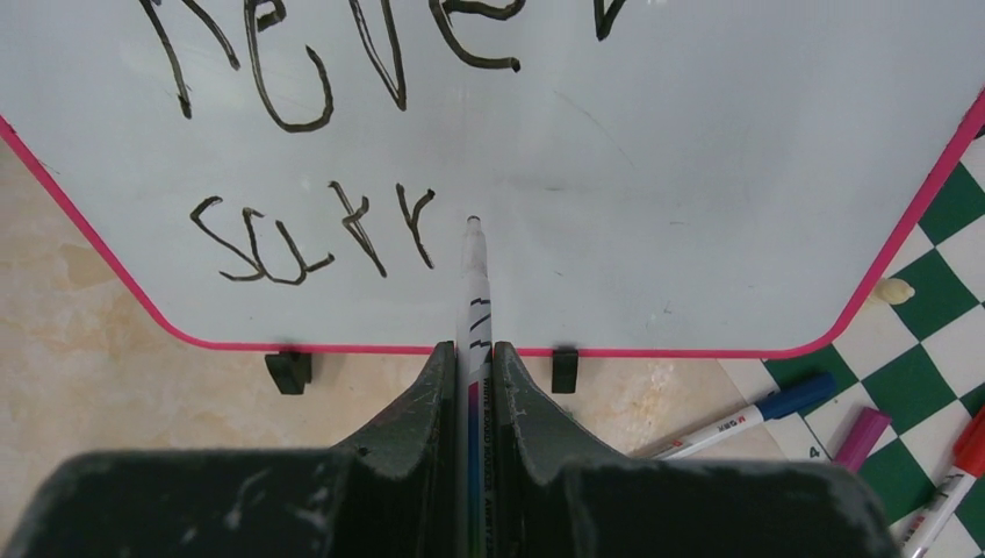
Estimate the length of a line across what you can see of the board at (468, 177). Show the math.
Actual span ≈ 35.0 cm
Endpoints: (38, 177), (943, 177)
Span in the image = 943 - 38 = 905 px
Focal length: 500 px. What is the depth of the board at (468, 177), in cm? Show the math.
Distance from the camera = focal length × actual span / span in the image = 500 × 35.0 / 905 = 19.3 cm
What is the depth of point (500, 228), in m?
0.209
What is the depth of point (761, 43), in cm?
15.0
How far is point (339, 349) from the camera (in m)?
0.276
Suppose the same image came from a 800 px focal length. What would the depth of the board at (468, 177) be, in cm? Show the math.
Distance from the camera = focal length × actual span / span in the image = 800 × 35.0 / 905 = 30.9 cm
